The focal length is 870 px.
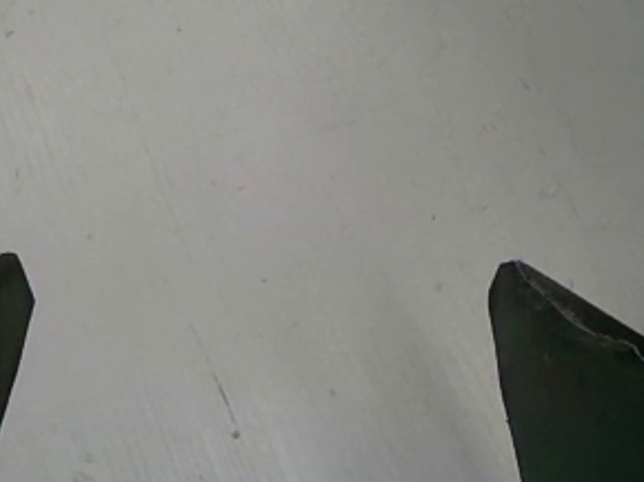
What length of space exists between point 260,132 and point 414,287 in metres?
0.08

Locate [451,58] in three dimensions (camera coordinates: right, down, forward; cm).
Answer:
(4.7, -6.6, 31.2)

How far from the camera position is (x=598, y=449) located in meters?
0.10

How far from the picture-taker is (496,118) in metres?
0.30

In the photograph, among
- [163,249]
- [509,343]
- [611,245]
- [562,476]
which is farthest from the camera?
[163,249]

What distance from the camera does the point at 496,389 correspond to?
0.28m

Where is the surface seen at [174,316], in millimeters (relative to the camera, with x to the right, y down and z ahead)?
(-52, 26, 305)

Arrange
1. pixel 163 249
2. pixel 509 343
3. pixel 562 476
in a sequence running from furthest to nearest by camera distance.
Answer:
pixel 163 249 → pixel 509 343 → pixel 562 476

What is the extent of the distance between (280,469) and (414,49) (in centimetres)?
15.4

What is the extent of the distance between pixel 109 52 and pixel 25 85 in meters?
0.04

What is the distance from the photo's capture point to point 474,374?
0.28 metres

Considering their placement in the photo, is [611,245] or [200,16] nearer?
[611,245]

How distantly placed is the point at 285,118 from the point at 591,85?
108 mm

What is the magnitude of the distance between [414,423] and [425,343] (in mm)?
26

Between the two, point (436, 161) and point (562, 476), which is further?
point (436, 161)

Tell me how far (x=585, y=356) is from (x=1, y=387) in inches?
3.55

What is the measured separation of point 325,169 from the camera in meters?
0.31

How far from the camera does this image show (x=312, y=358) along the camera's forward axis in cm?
29.4

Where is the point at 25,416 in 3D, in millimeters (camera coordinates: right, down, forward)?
(-104, 61, 305)

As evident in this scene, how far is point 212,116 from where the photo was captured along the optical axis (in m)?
0.32

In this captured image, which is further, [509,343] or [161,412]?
[161,412]

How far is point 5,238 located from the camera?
1.058 feet

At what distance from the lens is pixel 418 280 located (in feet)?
0.97
